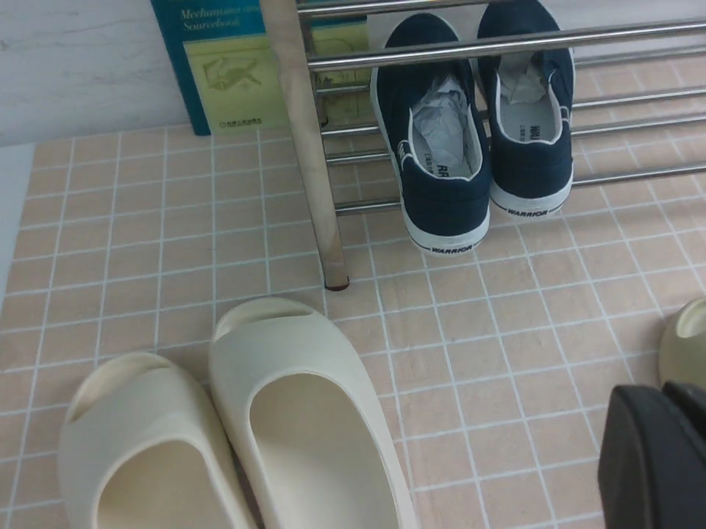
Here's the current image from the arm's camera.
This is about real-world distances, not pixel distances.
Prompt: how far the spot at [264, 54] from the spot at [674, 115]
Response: Approximately 43.7 centimetres

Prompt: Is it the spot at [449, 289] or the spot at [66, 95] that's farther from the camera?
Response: The spot at [66, 95]

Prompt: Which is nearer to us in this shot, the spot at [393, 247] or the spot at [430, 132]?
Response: The spot at [430, 132]

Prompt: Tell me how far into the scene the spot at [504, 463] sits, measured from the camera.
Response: Approximately 49.5 centimetres

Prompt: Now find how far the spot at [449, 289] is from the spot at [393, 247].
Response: Approximately 7.2 centimetres

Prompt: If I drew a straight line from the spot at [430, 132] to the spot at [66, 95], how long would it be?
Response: Approximately 42.9 centimetres

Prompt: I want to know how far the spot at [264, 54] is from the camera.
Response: Approximately 69.0 centimetres

